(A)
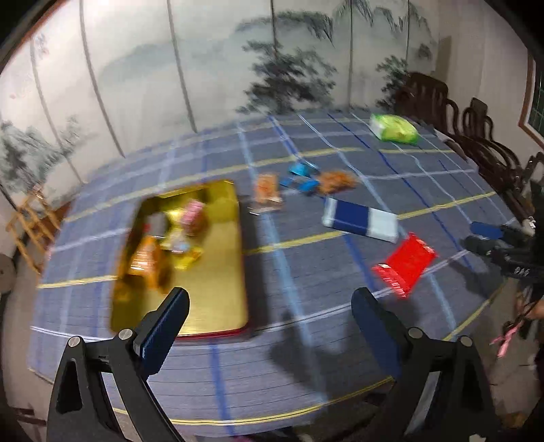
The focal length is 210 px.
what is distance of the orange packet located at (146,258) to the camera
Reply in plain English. 24.9 centimetres.
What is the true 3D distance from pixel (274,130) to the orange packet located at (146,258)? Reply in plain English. 47.5 centimetres or so.
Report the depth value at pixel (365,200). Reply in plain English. Roughly 34.4 centimetres from the viewpoint.
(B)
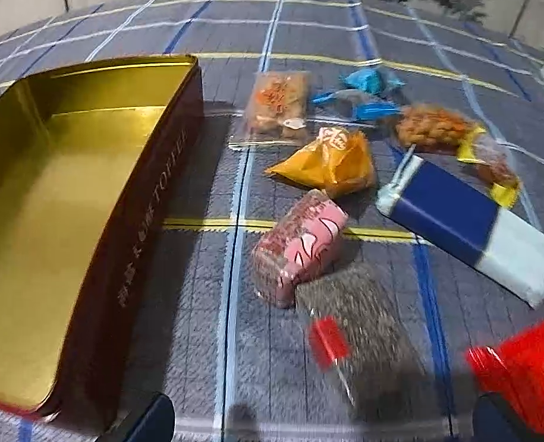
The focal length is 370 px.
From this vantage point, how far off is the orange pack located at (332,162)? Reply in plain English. Depth: 18.8 centimetres.
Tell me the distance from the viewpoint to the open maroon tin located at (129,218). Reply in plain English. It's 15.8 centimetres away.
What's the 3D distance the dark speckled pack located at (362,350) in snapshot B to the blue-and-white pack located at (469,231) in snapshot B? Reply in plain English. I'd say 10.4 centimetres.
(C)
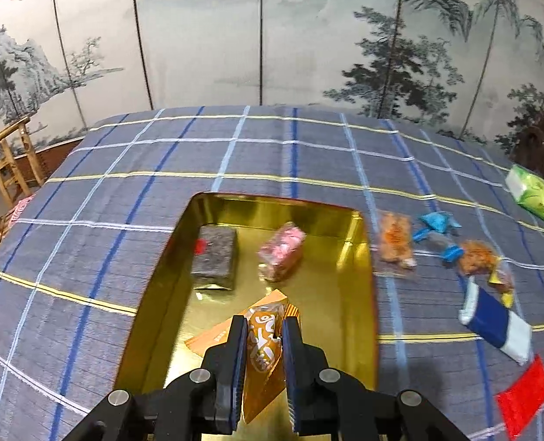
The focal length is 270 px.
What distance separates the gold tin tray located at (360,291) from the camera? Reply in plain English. 22.3 centimetres, roughly.
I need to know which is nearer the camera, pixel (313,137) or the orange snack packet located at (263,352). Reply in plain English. The orange snack packet located at (263,352), it seems.
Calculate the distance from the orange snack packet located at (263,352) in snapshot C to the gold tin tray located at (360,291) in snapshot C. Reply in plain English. Approximately 14.3 centimetres.
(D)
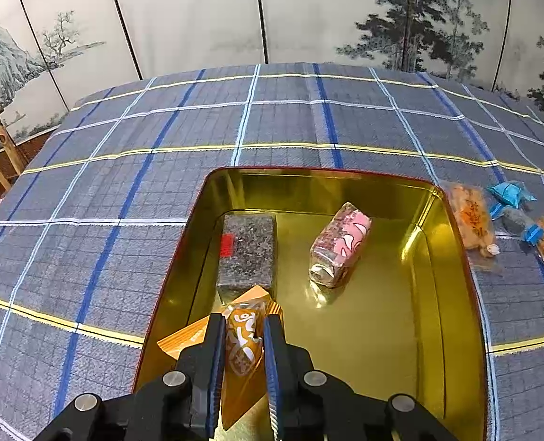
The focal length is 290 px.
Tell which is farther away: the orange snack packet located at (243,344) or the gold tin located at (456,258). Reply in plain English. The gold tin is more distant.
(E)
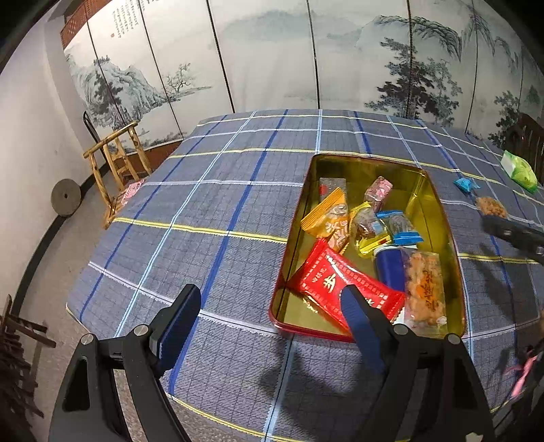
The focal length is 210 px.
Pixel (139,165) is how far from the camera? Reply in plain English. It's roughly 160.1 centimetres from the lens.
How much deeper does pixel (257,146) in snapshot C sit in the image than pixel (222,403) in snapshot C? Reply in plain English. The gap is 37.5 centimetres.
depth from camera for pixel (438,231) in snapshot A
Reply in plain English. The depth is 28.6 centimetres.
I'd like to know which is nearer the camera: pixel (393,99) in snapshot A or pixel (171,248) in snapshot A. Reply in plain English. The nearer one is pixel (171,248) in snapshot A.
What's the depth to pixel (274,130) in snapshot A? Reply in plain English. Estimated at 54.7 centimetres.
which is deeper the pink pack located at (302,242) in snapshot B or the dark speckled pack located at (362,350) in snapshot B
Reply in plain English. The pink pack is further away.
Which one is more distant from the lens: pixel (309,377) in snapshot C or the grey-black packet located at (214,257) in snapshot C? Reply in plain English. the grey-black packet located at (214,257) in snapshot C
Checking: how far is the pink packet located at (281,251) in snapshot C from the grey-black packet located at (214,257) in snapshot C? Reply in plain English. Looks like 6.2 centimetres.
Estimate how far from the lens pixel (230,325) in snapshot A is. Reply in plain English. The camera is 22.8 centimetres from pixel (230,325) in snapshot A.
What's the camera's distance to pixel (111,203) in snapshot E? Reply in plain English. The depth is 99.1 centimetres.
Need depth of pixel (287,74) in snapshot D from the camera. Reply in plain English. Roughly 45.0 centimetres.
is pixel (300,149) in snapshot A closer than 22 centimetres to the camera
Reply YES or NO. NO
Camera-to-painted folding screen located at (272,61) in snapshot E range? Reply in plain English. Looks like 81.4 centimetres.
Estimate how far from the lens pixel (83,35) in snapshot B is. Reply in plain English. Estimated at 42.1 centimetres.
